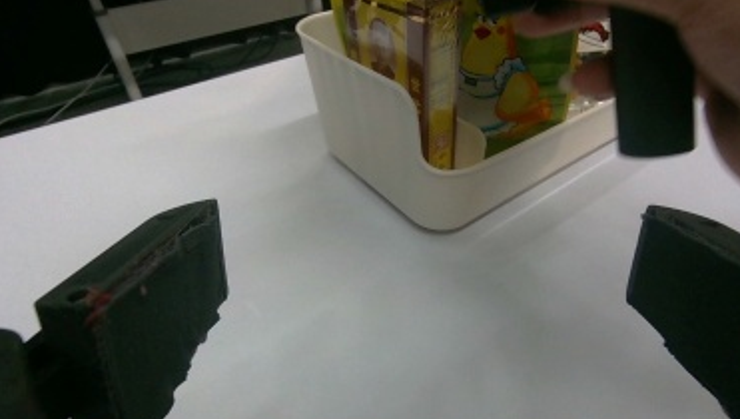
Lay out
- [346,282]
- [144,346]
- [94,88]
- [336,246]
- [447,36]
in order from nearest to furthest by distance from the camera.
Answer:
1. [144,346]
2. [447,36]
3. [346,282]
4. [336,246]
5. [94,88]

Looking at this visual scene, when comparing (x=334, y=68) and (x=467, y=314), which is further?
(x=334, y=68)

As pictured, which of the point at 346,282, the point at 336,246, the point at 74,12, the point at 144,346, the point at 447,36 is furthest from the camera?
the point at 74,12

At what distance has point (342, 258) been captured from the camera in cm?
24.1

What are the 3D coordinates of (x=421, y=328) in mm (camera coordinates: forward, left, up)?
(205, -25, -56)

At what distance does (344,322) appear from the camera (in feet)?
0.687

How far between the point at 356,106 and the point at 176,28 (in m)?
1.595

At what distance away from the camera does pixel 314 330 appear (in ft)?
0.680

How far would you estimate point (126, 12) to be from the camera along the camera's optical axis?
144.1cm

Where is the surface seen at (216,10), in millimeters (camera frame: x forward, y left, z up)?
(1598, 561, 728)

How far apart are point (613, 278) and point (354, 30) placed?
186 millimetres

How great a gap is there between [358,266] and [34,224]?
20.4cm

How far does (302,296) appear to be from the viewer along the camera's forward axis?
222 millimetres

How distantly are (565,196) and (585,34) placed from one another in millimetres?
111

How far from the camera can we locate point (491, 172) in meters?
0.224

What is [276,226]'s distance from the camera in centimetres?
26.3

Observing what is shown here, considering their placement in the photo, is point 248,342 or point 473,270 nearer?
point 248,342

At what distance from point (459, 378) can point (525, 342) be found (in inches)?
1.44

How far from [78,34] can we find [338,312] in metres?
1.979

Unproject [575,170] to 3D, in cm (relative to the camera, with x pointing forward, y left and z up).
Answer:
(29.1, -14.1, 2.7)

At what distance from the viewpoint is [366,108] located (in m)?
0.229

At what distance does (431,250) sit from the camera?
0.794 feet

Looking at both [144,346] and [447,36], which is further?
[447,36]
